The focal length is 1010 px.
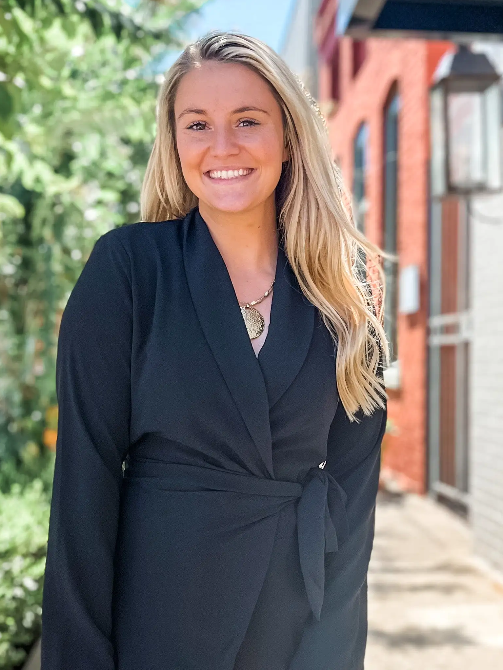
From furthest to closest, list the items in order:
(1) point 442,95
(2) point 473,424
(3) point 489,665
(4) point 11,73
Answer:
(2) point 473,424, (1) point 442,95, (3) point 489,665, (4) point 11,73

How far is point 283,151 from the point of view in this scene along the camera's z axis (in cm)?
192

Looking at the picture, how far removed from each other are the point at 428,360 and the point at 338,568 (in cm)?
837

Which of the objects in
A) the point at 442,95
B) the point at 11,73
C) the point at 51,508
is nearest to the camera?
the point at 51,508

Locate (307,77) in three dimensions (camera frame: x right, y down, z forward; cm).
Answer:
(102, -454, 1836)

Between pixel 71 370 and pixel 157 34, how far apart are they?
3027mm

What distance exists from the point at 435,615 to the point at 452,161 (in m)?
2.65

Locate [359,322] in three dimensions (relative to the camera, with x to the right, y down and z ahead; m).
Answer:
(0.20, -0.02, 1.84)

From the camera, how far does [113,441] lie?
5.39 feet

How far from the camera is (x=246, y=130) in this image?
1.82 metres

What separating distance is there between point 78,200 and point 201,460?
544cm

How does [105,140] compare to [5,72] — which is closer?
[5,72]

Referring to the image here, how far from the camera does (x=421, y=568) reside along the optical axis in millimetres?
6802

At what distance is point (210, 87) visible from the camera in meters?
1.82

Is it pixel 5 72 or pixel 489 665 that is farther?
pixel 489 665

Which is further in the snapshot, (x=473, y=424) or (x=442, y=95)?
(x=473, y=424)

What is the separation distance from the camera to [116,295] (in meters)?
1.68

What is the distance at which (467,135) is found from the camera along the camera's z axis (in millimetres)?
5929

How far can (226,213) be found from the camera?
1.87 meters

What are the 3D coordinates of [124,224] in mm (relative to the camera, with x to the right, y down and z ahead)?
(-236, -204, 1951)

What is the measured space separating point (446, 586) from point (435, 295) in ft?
13.7

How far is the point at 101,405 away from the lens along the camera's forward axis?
1625 mm

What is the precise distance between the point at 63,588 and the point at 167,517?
200mm
